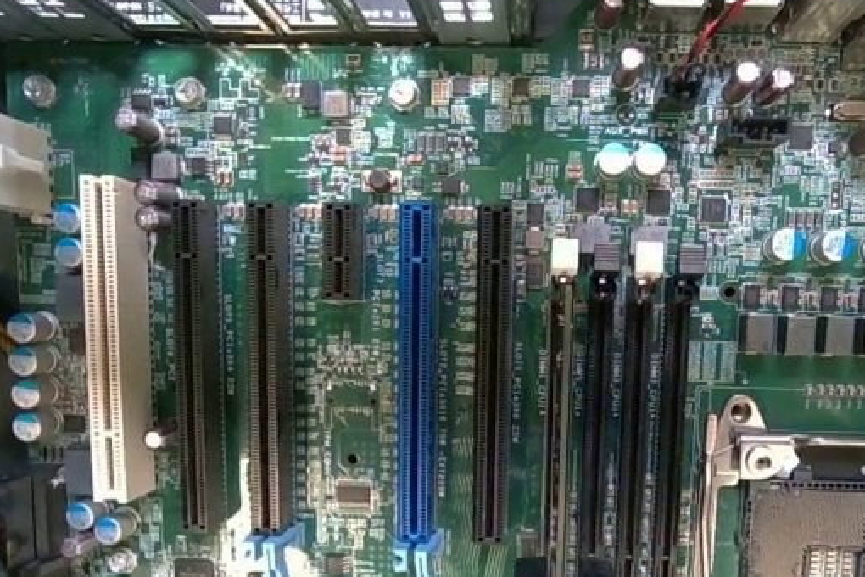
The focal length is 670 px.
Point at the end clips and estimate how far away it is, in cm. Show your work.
Pixel: (563, 255)
Edge pixels: (564, 236), (564, 282)
Apparent size = 282 - 236 = 46 px
Physical size: about 1.1 cm
Depth = focal length * physical size / apparent size = 670 * 1.1 / 46 = 16.0 cm
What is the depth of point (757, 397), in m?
0.181
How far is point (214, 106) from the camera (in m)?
0.178
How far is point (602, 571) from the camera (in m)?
0.152
